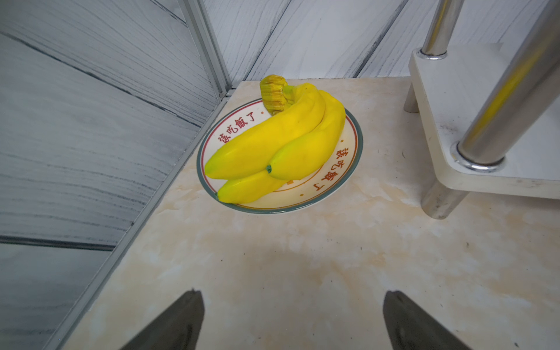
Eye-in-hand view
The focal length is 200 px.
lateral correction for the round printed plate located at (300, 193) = right
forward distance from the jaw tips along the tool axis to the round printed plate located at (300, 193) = 11.0 cm
